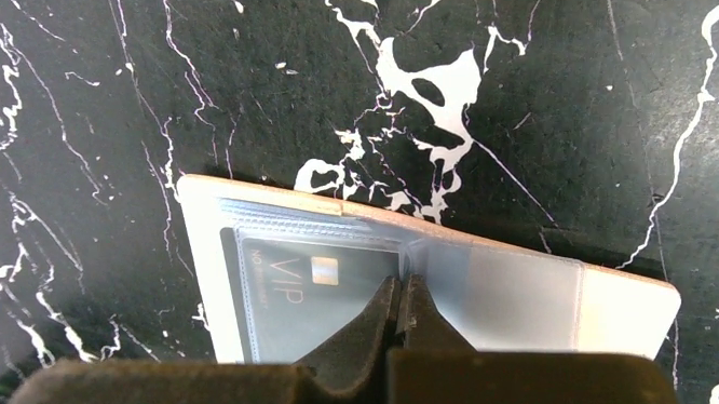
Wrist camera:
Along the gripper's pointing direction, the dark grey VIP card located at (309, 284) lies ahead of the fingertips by 0.01 meters.
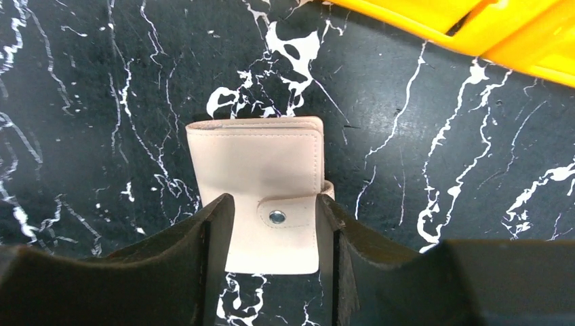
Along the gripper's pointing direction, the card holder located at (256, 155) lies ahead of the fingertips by 0.03 meters.
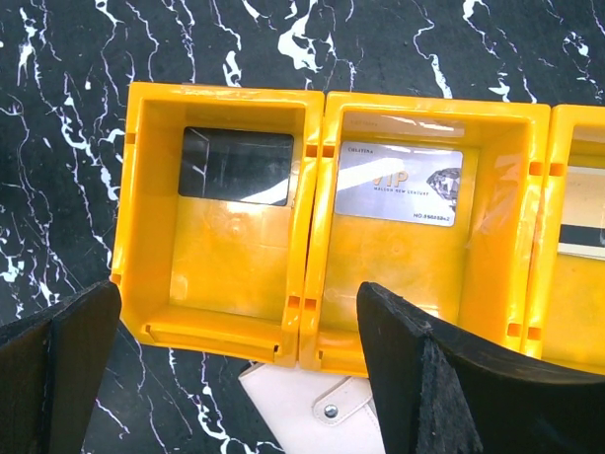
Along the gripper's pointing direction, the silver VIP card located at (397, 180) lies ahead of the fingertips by 0.15 meters.
